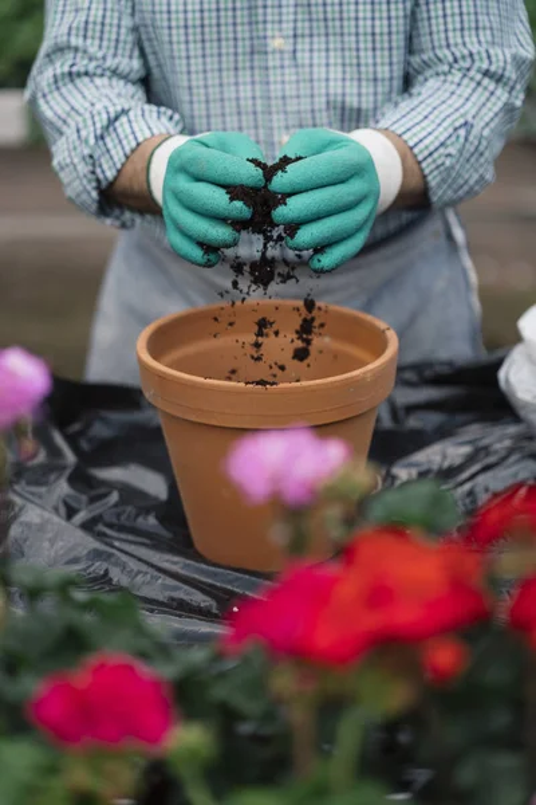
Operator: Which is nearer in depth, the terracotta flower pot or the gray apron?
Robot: the terracotta flower pot
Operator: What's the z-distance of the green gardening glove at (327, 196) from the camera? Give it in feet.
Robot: about 4.2 ft
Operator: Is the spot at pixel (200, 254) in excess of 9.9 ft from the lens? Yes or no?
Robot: no
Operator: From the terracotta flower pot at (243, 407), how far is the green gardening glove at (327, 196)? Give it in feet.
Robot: about 0.6 ft
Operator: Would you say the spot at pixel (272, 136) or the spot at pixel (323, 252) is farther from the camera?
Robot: the spot at pixel (272, 136)
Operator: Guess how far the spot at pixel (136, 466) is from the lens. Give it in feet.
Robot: about 4.6 ft
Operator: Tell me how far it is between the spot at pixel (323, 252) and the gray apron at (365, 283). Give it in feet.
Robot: about 1.0 ft
